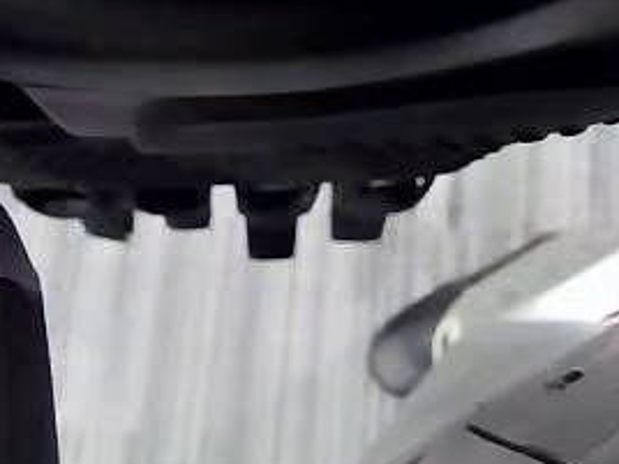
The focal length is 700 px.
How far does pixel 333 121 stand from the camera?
0.068 m

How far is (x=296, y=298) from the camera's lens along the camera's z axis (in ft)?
2.064

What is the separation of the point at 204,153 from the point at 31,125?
0.060ft

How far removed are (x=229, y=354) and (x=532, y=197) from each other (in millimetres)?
289

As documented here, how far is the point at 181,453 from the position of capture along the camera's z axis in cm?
61.6

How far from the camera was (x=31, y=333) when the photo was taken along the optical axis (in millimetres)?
75

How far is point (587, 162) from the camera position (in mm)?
651

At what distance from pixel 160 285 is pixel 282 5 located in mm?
599

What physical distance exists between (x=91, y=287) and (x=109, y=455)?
159mm

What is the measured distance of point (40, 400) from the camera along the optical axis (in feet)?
0.253

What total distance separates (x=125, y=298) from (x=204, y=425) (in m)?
0.138

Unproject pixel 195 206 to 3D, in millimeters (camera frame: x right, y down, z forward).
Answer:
(-17, -4, 101)

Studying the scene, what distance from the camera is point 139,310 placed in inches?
24.88

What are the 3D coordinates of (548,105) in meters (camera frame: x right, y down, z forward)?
(0.021, -0.011, 0.071)

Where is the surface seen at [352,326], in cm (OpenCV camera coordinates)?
(3.5, 8.4, 62.5)

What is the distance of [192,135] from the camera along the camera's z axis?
6.9 cm

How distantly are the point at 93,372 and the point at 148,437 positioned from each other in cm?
8.0

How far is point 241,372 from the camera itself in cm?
62.3
